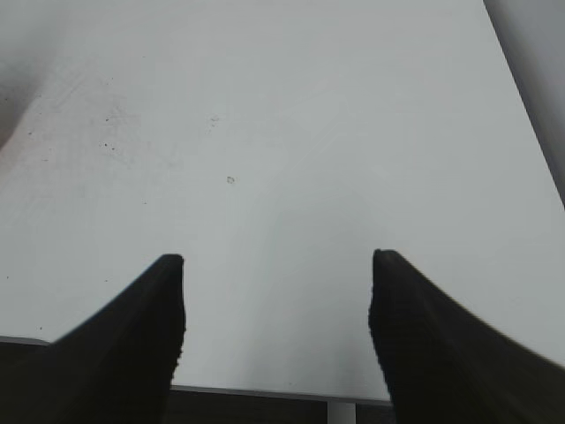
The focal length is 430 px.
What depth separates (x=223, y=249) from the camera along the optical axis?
36.1 cm

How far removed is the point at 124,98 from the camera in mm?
466

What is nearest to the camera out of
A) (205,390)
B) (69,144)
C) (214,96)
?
(205,390)

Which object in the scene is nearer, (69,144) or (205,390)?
(205,390)

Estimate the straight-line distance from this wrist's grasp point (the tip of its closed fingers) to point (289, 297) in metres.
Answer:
0.225

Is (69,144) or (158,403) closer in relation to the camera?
(158,403)

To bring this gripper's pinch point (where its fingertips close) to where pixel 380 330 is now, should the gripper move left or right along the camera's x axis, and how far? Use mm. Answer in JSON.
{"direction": "right", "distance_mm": 26}

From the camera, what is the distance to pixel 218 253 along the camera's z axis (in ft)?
1.178

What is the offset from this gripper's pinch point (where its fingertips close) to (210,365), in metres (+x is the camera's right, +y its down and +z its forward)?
(-0.051, 0.094, 0.187)

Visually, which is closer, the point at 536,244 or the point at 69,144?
the point at 536,244

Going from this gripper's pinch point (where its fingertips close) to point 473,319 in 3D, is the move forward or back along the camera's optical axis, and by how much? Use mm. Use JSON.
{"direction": "back", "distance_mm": 36}

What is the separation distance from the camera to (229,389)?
0.299 metres

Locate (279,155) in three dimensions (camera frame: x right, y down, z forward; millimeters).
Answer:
(-5, -40, 425)

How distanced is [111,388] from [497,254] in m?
0.362

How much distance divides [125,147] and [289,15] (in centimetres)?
28.6

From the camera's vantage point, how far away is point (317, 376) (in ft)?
1.005

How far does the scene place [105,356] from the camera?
0.238 ft

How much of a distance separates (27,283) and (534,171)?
17.97 inches

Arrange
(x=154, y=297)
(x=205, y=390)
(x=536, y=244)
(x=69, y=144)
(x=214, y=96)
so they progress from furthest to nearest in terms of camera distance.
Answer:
(x=214, y=96) > (x=69, y=144) > (x=536, y=244) > (x=205, y=390) > (x=154, y=297)

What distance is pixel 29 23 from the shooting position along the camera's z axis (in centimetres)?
53.9

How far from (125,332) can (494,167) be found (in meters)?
0.418

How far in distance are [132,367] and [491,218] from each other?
0.374 m

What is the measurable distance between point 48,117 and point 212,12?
246 millimetres

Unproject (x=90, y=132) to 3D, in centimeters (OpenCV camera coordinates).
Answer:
(-19.4, -6.4, 43.5)

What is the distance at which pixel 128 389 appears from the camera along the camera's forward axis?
7.8 cm

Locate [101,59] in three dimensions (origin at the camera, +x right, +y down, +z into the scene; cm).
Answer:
(-21.0, -15.7, 50.3)

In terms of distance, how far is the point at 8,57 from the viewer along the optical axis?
0.500 m
